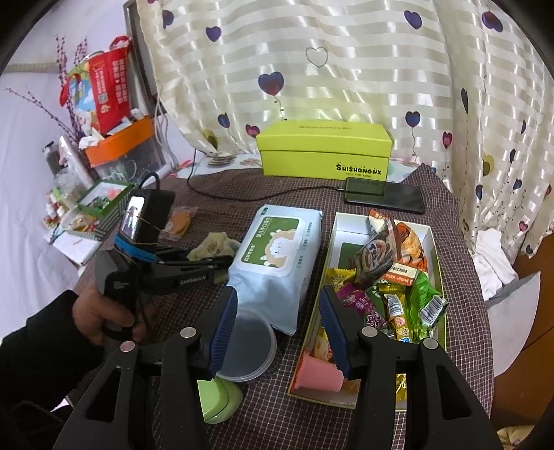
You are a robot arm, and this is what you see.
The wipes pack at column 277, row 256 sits 223 mm from the camera.
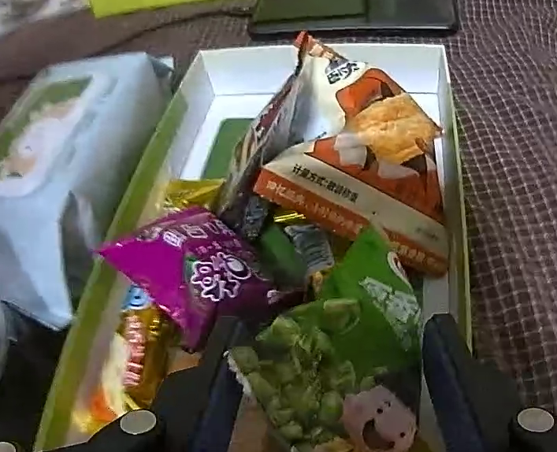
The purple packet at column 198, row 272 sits 167 mm from the camera.
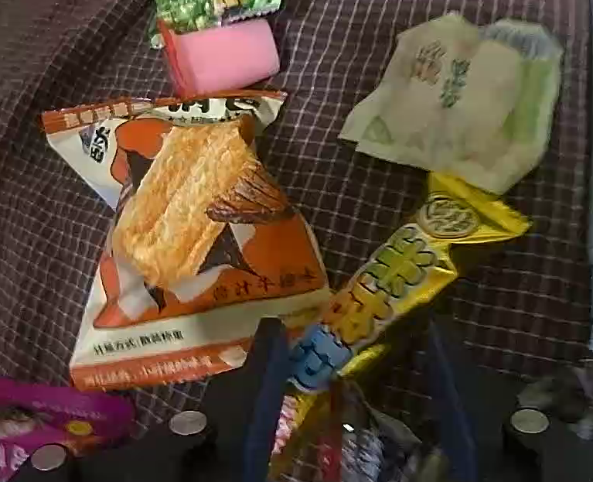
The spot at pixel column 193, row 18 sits 173 mm from the camera.
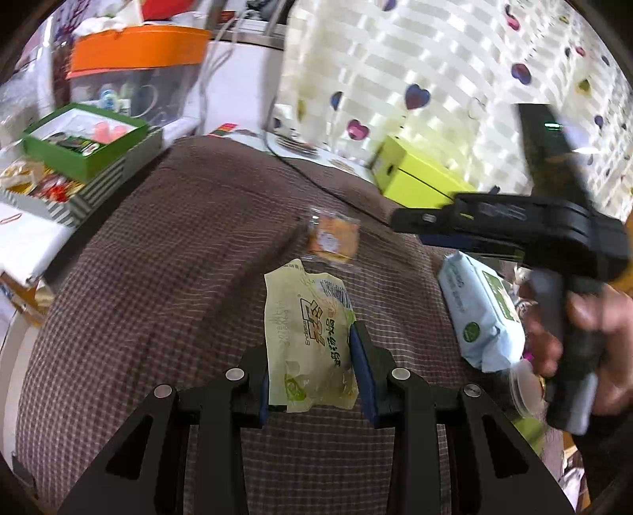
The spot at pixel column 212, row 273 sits 183 mm from the camera.
